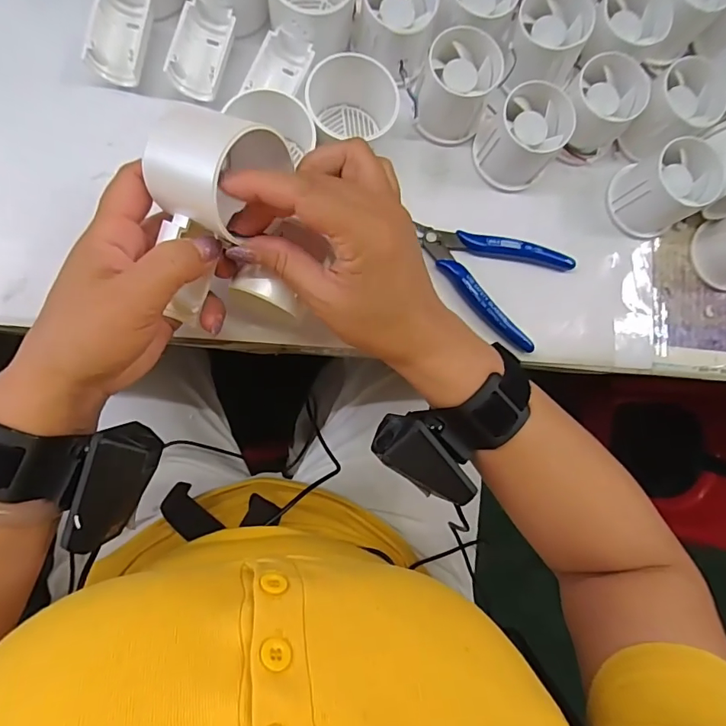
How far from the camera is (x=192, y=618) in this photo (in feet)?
0.64

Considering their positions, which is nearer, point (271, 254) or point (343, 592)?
point (343, 592)

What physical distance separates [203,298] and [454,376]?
15.1cm

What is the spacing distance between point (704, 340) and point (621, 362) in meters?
0.07

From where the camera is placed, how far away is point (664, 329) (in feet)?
1.17

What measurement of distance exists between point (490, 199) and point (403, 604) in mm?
283

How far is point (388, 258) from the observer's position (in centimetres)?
21.9

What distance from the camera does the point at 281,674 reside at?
0.592 ft

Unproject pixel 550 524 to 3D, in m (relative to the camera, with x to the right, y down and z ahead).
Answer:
(0.119, 0.102, 0.293)

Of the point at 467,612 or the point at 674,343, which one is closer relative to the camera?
the point at 467,612

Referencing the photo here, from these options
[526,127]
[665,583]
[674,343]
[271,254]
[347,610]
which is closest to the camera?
[347,610]

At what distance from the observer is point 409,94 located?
33.9cm

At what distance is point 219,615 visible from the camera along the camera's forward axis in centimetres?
19.7

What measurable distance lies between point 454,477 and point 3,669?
225mm

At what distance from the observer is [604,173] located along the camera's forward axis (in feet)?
1.18

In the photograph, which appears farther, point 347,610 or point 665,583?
point 665,583

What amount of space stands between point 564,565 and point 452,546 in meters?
0.14

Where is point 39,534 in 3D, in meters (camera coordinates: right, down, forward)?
(-0.179, 0.095, 0.256)

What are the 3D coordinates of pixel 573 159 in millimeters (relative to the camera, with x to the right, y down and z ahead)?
(162, -157, 357)

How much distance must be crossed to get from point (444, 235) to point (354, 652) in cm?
26.7

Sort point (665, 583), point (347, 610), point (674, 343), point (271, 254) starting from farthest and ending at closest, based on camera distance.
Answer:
point (674, 343) > point (665, 583) > point (271, 254) > point (347, 610)

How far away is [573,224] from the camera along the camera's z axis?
35.6 centimetres

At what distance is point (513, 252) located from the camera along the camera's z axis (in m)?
0.34
